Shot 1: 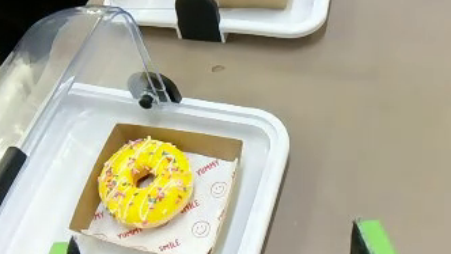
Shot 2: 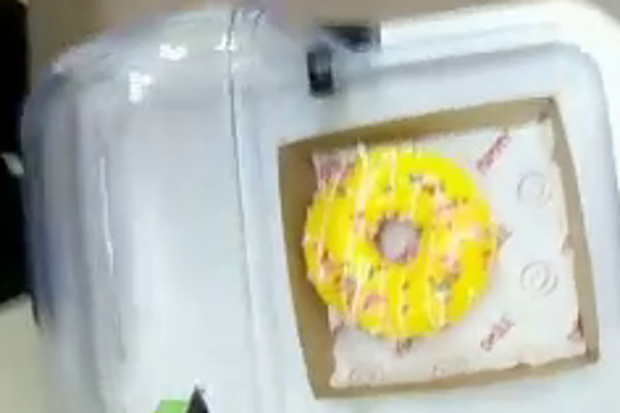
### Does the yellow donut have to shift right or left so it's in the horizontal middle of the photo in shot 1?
Right

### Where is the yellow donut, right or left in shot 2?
Right

